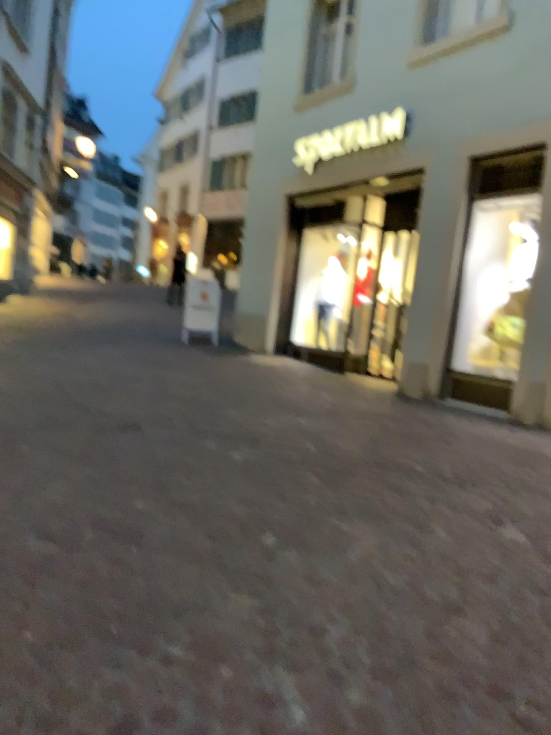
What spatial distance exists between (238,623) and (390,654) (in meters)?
0.54

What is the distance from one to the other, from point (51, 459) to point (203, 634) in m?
2.16

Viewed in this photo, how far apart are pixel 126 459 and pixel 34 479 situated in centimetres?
58

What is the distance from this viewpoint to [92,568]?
257 centimetres

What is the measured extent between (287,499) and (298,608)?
110 centimetres

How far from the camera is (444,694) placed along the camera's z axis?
1.88 metres

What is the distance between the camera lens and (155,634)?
6.98 ft

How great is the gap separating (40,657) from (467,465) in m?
2.99

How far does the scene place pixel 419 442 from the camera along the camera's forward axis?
15.2 feet

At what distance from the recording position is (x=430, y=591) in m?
2.50

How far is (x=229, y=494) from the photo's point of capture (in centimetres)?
346

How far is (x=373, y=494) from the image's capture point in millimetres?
3531

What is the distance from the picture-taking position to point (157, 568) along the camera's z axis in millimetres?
2602

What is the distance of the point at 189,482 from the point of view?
11.8 ft

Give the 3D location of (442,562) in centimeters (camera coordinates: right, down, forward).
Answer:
(75, 91, 274)

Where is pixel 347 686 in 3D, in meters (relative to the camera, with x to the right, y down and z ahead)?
(0.23, 1.01, 1.91)

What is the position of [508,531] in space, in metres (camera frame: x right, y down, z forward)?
(1.17, 0.86, 3.09)
